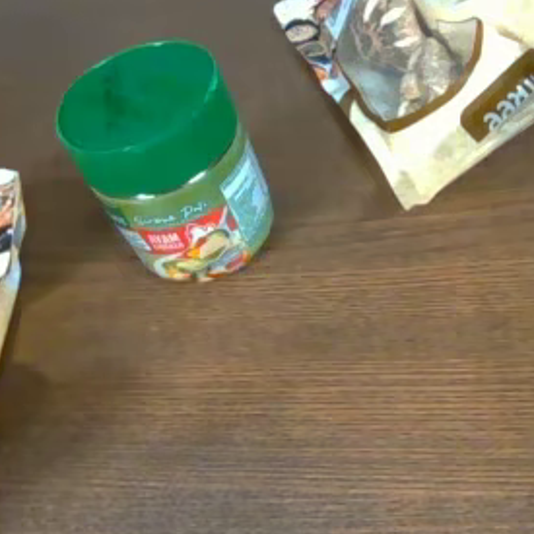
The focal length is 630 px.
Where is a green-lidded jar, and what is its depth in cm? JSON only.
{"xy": [148, 127], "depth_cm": 22.8}
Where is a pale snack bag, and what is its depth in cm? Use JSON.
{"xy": [441, 61], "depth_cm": 29.4}
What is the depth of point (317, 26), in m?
0.379
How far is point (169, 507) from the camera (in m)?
0.225
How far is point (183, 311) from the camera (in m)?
0.278
